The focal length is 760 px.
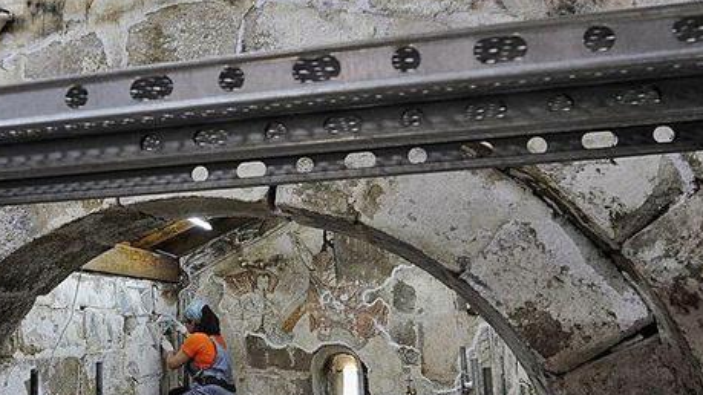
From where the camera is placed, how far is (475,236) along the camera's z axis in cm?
174

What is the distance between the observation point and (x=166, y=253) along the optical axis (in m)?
6.61

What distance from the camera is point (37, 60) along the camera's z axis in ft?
6.40

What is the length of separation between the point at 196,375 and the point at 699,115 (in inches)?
217

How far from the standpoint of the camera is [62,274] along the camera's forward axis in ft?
7.16

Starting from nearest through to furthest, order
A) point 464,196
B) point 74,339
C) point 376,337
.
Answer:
1. point 464,196
2. point 74,339
3. point 376,337

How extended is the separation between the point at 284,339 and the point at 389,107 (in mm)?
6194

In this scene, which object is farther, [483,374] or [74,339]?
[74,339]

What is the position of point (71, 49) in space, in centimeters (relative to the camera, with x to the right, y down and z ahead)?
(-76, -40, 195)

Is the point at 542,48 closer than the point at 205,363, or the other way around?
the point at 542,48

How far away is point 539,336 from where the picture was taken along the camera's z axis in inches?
67.3

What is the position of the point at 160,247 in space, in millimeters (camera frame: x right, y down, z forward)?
(-1640, 428, 6346)

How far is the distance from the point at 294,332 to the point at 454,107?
618 centimetres

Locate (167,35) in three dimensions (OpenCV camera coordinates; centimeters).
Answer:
(-48, -42, 192)

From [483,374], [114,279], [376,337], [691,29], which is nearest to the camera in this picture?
[691,29]

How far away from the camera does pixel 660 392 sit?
1660 mm

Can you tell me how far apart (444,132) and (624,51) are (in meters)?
0.25

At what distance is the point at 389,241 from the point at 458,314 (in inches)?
199

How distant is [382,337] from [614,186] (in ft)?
17.4

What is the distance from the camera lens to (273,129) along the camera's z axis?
110 centimetres

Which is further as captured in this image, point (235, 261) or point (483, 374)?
point (235, 261)

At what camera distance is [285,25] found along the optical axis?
187 centimetres

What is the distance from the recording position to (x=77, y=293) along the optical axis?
4.93 metres
